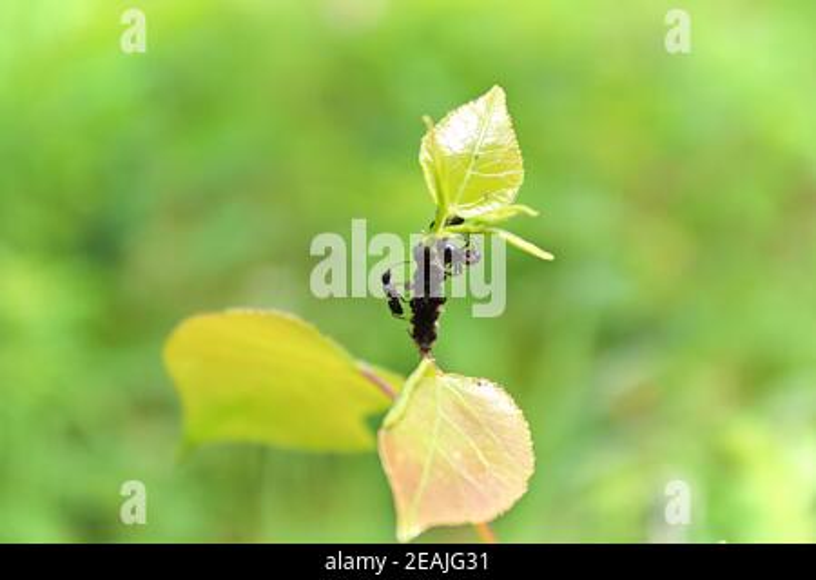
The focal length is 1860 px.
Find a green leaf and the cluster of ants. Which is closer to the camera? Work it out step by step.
Green leaf: at (269, 383), depth ≈ 19.8 cm
Cluster of ants: at (428, 285), depth ≈ 16.8 cm
Comparison: 16.8 < 19.8
Closer: cluster of ants
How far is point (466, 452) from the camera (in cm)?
16.0
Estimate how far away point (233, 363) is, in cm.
19.6
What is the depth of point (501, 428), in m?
0.162
